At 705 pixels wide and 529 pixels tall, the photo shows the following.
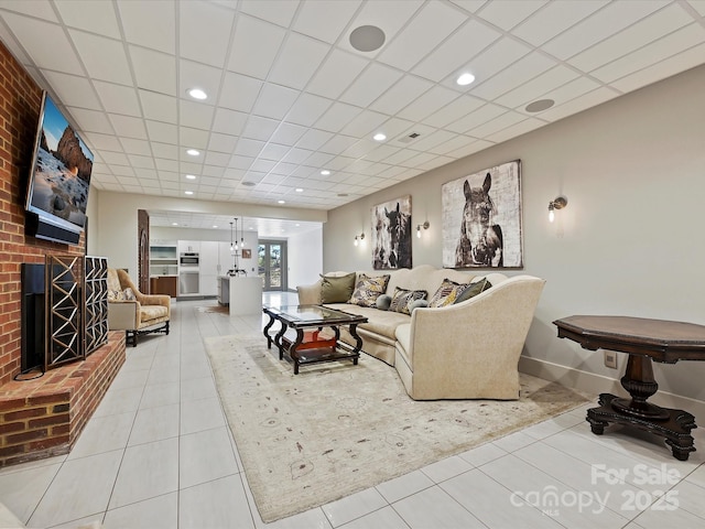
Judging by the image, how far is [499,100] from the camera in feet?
9.23

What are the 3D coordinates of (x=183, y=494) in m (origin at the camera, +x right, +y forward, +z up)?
(-0.84, 1.57, -1.14)

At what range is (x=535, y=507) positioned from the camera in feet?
4.91

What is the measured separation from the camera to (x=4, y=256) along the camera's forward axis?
208 centimetres

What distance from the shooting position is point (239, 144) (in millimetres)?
3770

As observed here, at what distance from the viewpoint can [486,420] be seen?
7.66 feet

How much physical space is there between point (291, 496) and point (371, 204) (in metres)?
5.39

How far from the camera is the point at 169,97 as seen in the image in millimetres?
2713

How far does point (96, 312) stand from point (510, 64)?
13.6 feet

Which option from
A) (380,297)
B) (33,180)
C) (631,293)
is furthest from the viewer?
(380,297)

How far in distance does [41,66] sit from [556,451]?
173 inches

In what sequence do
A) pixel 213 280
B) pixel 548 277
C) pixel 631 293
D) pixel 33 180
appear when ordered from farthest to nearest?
pixel 213 280
pixel 548 277
pixel 631 293
pixel 33 180

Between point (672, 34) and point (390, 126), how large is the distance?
6.85ft

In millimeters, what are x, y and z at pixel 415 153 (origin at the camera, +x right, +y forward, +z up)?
(825, 4113, 1441)

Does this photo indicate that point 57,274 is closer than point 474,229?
Yes

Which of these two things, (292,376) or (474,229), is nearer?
(292,376)

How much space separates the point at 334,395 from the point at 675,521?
212cm

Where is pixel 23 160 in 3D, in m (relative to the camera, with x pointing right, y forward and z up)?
(-2.45, 2.36, 0.78)

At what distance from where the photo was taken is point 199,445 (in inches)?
79.3

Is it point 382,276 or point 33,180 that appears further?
point 382,276

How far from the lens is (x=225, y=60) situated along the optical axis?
2.22 meters

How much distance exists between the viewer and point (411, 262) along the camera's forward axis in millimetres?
5262

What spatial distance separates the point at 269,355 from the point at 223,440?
1954 mm
